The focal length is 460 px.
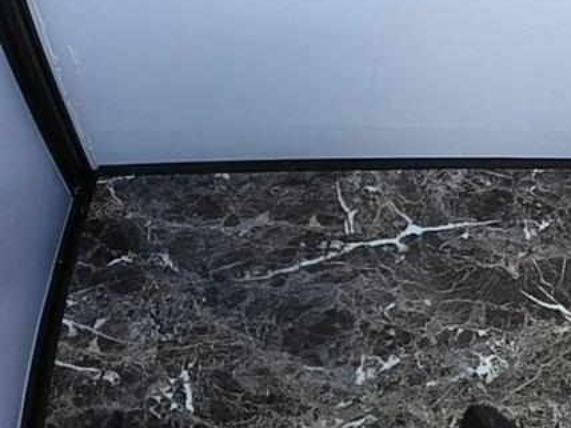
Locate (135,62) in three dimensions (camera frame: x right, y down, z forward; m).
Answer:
(-0.154, -0.155, 0.435)

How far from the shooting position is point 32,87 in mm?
418

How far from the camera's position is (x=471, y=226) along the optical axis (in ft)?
1.55

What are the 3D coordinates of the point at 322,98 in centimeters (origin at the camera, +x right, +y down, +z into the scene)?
(3.9, -12.4, 47.9)

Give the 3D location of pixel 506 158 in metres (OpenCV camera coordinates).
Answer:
(0.290, -0.072, 0.552)

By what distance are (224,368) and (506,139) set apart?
430 mm

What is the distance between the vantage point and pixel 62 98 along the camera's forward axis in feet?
1.52

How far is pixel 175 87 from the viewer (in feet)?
1.52

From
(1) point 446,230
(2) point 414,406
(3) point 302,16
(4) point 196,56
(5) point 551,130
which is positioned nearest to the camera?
(2) point 414,406

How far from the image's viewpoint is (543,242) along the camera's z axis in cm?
45.5

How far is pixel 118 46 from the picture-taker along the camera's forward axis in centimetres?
41.8

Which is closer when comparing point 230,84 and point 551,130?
point 230,84

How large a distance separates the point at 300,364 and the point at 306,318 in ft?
0.15

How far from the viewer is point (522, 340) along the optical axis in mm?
388

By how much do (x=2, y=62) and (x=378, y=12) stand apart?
0.37 metres

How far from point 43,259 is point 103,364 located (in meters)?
0.16

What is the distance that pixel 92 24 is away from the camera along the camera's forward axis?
0.40 metres

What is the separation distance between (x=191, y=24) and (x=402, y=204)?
28.8cm

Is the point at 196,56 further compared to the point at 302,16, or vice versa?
the point at 196,56

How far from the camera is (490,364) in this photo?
0.38 meters

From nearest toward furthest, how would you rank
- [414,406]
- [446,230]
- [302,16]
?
[414,406], [302,16], [446,230]

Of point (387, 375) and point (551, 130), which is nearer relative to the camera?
point (387, 375)

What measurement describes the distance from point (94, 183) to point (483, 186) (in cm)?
46.7
